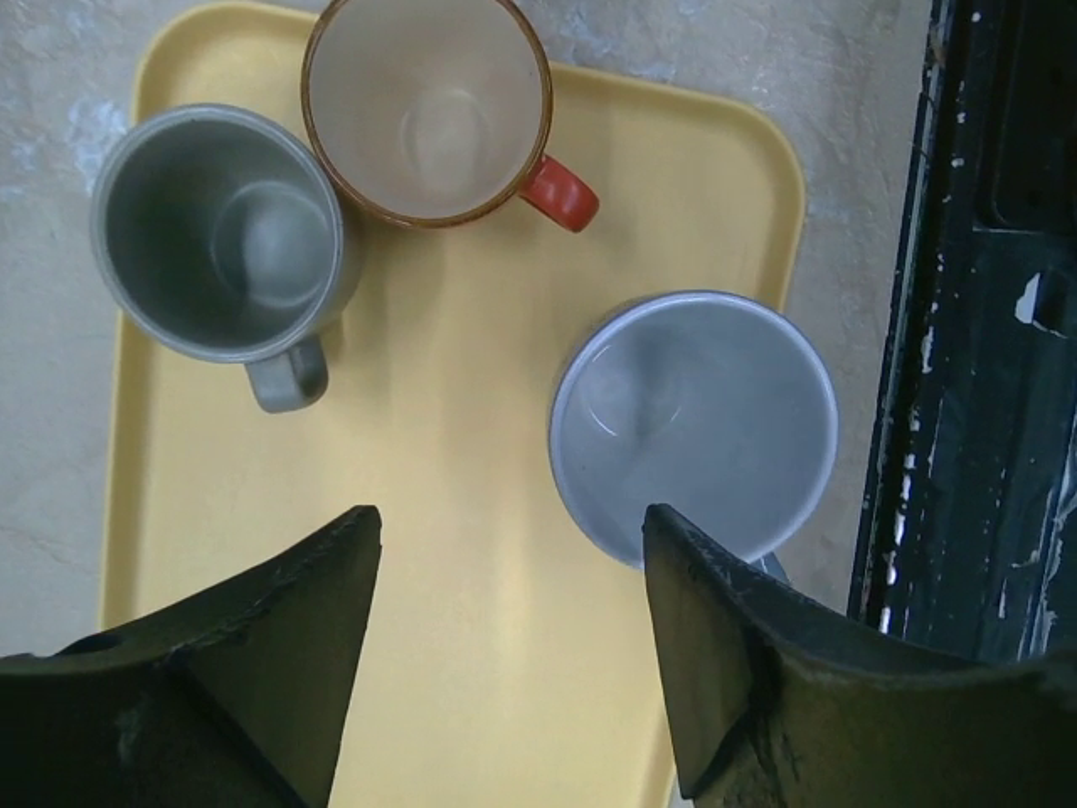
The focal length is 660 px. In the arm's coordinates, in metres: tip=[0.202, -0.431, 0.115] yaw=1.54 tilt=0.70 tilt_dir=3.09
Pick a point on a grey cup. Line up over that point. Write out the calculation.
Grey cup: pixel (226, 253)
Spot straight below the gripper: (517, 443)
Offset right in the picture ≈ -0.095 m
Offset up in the picture ≈ 0.066 m
Picture right, in the arm's axes = (cos(yaw), sin(yaw)) = (cos(1.54), sin(1.54)) = (0.031, 1.000)
Picture up, in the arm's axes = (-sin(yaw), cos(yaw)) = (-1.000, 0.031)
Move = offset right × picture right + offset up × picture up = -0.095 × (0.031, 1.000) + 0.066 × (-1.000, 0.031) = (-0.069, -0.093) m
Target = tip + move = (0.202, -0.431) + (-0.069, -0.093) = (0.133, -0.524) m
Length of the move = √((-0.069)² + (-0.093)²) = 0.116 m
Lined up already (within 0.02 m)? 0.116 ≥ 0.02, so no
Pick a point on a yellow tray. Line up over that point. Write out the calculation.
Yellow tray: pixel (510, 691)
Spot straight below the gripper: (517, 443)
Offset right in the picture ≈ -0.003 m
Offset up in the picture ≈ -0.100 m
Picture right, in the arm's axes = (cos(yaw), sin(yaw)) = (cos(1.54), sin(1.54)) = (0.031, 1.000)
Picture up, in the arm's axes = (-sin(yaw), cos(yaw)) = (-1.000, 0.031)
Move = offset right × picture right + offset up × picture up = -0.003 × (0.031, 1.000) + (-0.100) × (-1.000, 0.031) = (0.100, -0.006) m
Target = tip + move = (0.202, -0.431) + (0.100, -0.006) = (0.302, -0.437) m
Length of the move = √(0.100² + (-0.006)²) = 0.100 m
Lined up already (within 0.02 m)? 0.100 ≥ 0.02, so no
